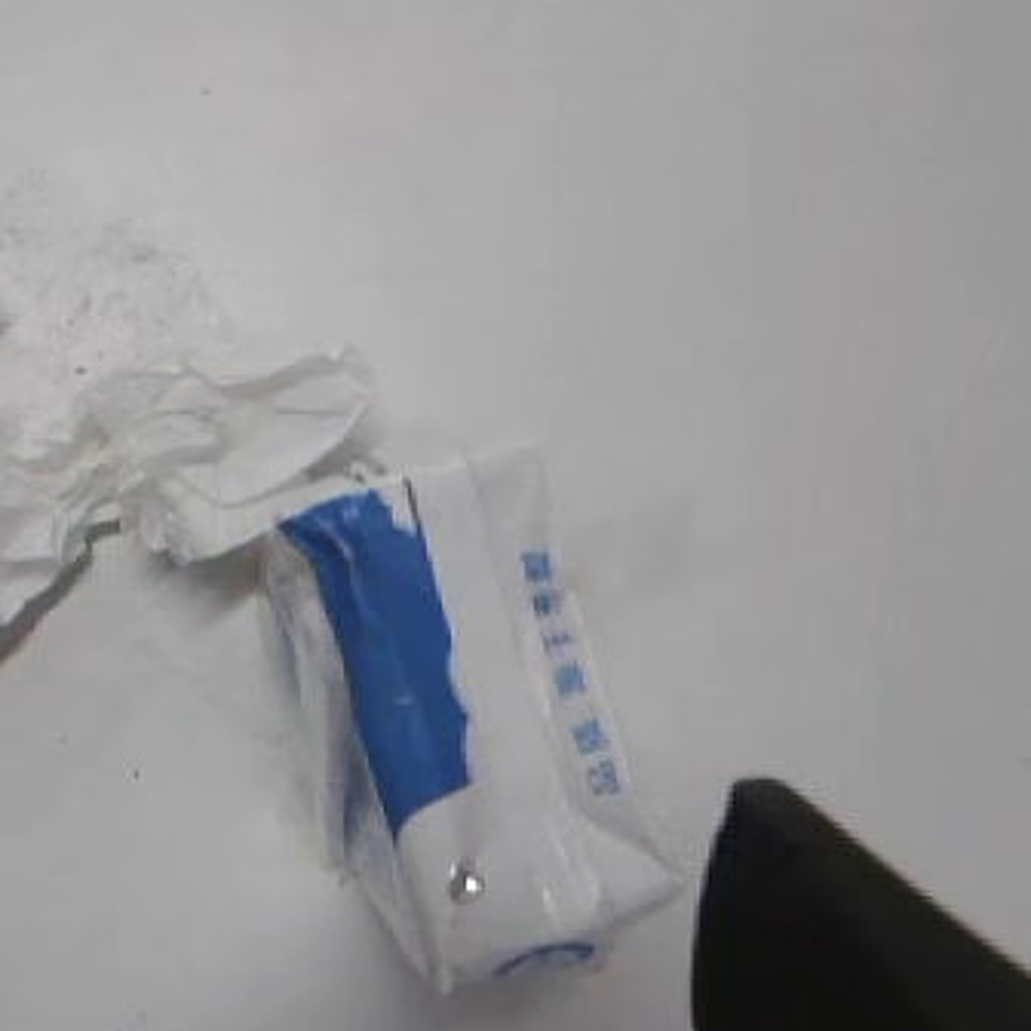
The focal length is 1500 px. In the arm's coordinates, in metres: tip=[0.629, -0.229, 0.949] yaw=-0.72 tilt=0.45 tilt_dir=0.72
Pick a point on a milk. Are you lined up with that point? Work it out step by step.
Milk: at (452, 722)
Spot straight below the gripper: (264, 755)
Gap right in the picture ≈ 0.020 m
Gap up in the picture ≈ 0.012 m
Picture right, in the arm's axes = (cos(yaw), sin(yaw)) = (cos(-0.72), sin(-0.72)) = (0.752, -0.659)
Picture up, in the arm's axes = (-sin(yaw), cos(yaw)) = (0.659, 0.752)
Move = gap right * picture right + gap up * picture up = 0.020 * (0.752, -0.659) + 0.012 * (0.659, 0.752) = (0.023, -0.004) m
New position = tip + move = (0.629, -0.229) + (0.023, -0.004) = (0.652, -0.233) m
Length of the move = sqrt(0.023^2 + (-0.004)^2) = 0.023 m
Lined up (within 0.02 m)? 0.023 >= 0.02, so no
